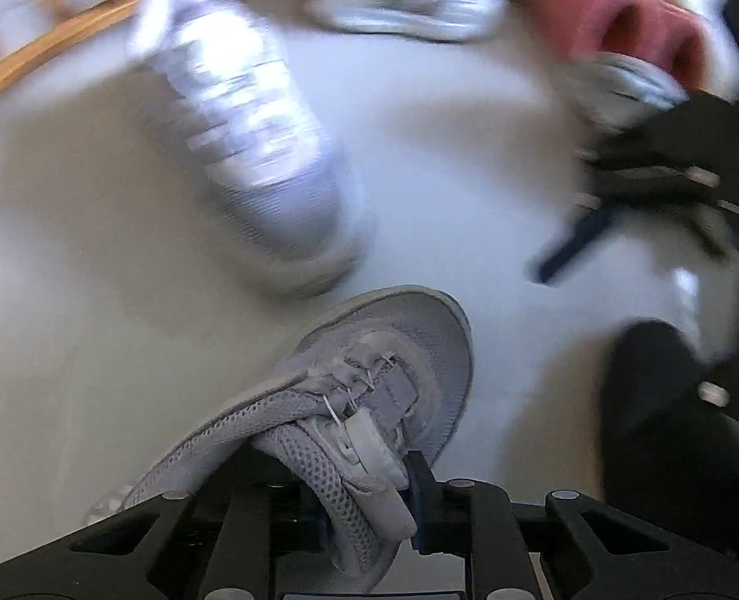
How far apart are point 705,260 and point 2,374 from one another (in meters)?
0.553

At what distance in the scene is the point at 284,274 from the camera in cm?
24.5

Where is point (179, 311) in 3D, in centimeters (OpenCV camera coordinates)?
(-10.9, 0.5, 26.3)

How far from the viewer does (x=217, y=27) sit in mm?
211

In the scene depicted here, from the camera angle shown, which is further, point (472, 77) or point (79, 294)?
point (472, 77)

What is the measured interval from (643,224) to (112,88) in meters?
0.433

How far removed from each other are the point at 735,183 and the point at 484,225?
0.576ft

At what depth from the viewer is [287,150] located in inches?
9.62

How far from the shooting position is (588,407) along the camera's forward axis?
29.5cm

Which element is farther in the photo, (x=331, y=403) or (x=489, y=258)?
(x=489, y=258)

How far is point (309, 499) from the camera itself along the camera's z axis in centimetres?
10.6

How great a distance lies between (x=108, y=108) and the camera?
293mm

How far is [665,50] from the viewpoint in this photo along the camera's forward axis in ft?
1.253

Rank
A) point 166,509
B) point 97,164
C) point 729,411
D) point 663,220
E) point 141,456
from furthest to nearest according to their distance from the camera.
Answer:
point 663,220 > point 97,164 > point 141,456 > point 729,411 > point 166,509

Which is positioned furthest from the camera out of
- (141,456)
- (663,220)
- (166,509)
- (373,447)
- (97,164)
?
(663,220)

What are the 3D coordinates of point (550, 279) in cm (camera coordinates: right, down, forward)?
(9.8, -1.2, 24.8)

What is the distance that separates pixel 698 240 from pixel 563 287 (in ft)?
0.595

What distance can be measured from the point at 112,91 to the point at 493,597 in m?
0.376

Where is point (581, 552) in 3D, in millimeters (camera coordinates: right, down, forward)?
(38, 44, 70)

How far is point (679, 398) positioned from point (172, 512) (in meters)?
0.289

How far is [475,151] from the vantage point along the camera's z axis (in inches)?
13.25

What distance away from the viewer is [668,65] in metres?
0.388
